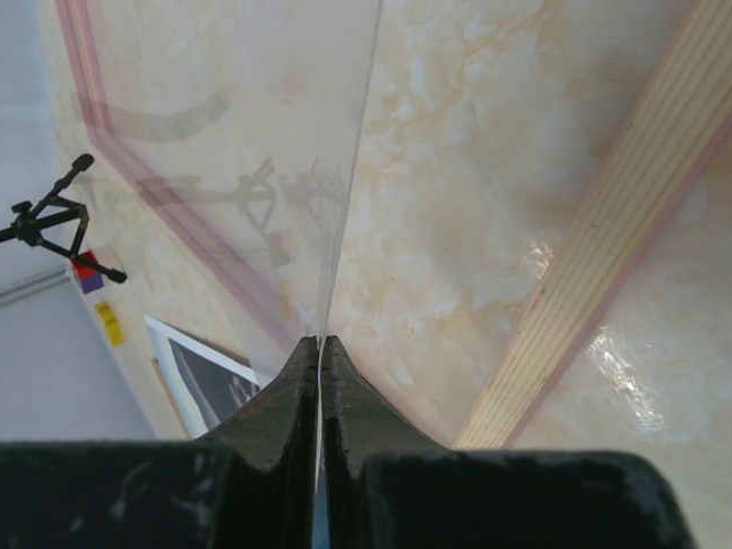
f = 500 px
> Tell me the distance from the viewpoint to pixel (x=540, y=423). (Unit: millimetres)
196
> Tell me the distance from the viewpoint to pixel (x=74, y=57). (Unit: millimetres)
386
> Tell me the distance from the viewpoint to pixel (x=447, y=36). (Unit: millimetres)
160
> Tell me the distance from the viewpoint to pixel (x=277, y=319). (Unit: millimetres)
333
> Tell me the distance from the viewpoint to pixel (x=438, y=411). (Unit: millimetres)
242
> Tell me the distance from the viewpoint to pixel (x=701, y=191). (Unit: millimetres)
127
